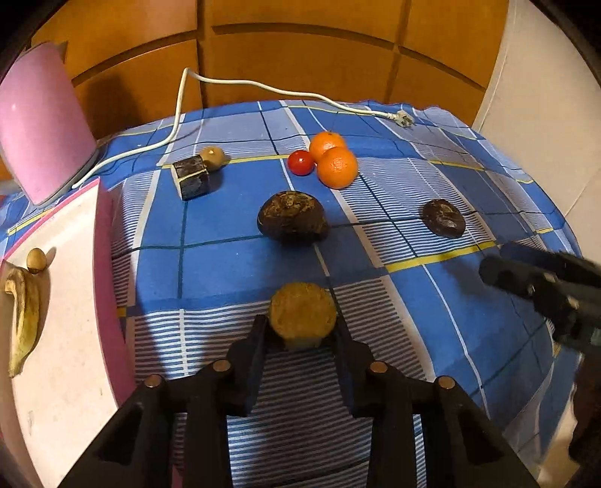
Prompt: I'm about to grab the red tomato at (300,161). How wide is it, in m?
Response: 0.025 meters

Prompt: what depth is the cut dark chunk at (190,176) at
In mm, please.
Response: 158 millimeters

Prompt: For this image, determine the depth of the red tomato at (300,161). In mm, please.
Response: 201 millimeters

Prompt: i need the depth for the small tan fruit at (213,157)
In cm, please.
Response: 19.2 centimeters

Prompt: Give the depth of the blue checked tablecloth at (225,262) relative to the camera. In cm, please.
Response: 14.6 centimeters

